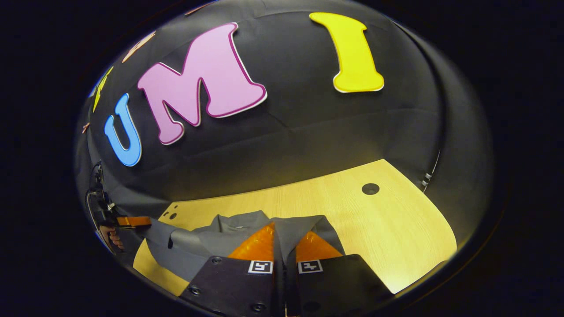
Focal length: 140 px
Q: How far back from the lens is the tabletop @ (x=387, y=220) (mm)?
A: 246 mm
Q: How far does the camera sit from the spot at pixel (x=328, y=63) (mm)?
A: 244 mm
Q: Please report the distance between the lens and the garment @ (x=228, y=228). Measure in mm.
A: 365 mm
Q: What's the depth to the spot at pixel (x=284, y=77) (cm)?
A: 26.6 cm
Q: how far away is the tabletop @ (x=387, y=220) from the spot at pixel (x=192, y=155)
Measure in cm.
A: 57.6 cm
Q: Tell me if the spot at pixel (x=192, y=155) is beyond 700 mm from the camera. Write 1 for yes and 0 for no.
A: 0
